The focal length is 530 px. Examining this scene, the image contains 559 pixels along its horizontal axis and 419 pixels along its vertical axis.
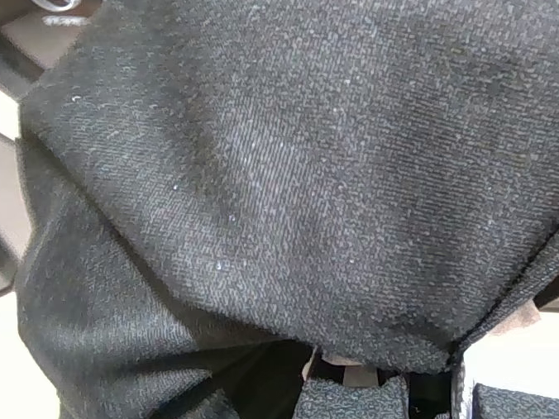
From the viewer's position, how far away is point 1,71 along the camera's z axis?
0.64m

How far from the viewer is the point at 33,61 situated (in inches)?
25.25

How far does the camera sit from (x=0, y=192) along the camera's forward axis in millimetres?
775

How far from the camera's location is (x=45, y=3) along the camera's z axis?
592 mm
